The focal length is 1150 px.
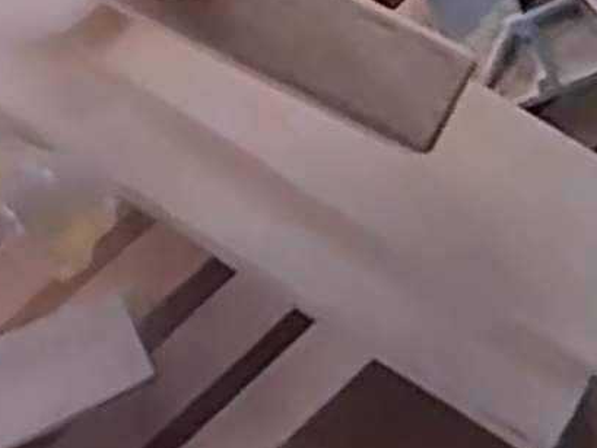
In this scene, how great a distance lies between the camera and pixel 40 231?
0.567 meters

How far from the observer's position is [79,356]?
1.761ft

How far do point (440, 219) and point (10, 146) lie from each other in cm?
21.7

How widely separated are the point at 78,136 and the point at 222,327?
4.93 inches

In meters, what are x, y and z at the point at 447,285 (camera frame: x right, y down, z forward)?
(0.072, 0.030, 0.583)

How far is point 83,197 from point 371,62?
0.556ft

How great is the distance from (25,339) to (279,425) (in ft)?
0.471

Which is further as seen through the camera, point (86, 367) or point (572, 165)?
point (572, 165)

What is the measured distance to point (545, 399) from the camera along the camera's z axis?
580 millimetres

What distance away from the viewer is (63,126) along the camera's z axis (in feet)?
1.877

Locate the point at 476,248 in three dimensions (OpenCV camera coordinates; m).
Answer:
(0.087, 0.012, 0.586)

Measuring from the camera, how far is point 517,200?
0.589 metres

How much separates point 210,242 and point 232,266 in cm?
1.7

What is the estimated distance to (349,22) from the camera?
491 mm

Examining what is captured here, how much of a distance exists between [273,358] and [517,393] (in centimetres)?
12.0

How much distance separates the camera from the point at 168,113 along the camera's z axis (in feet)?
1.882

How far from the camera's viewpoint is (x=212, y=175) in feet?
1.909

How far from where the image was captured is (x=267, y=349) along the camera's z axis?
59.5 cm

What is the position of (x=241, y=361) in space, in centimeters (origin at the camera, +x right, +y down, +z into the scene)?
(-2.9, 7.1, 59.4)
